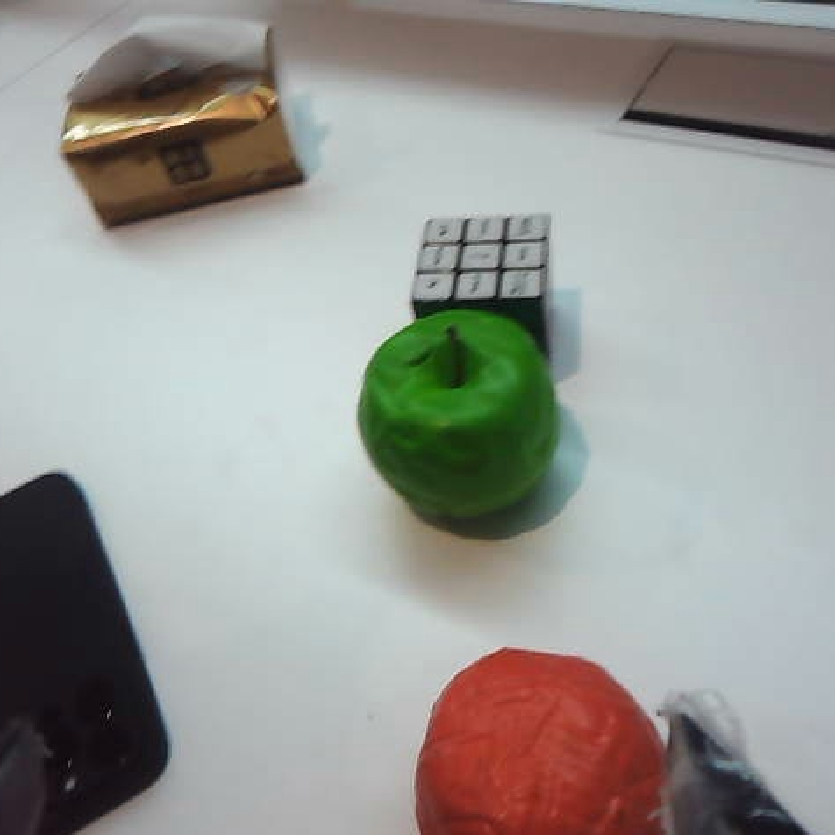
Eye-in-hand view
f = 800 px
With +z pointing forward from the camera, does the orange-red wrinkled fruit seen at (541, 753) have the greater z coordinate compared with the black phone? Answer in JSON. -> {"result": "no"}
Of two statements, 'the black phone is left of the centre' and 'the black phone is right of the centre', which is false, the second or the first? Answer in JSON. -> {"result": "the second"}
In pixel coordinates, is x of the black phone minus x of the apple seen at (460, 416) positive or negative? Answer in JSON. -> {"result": "negative"}
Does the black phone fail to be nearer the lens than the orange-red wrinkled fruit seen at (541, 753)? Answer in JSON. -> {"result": "yes"}
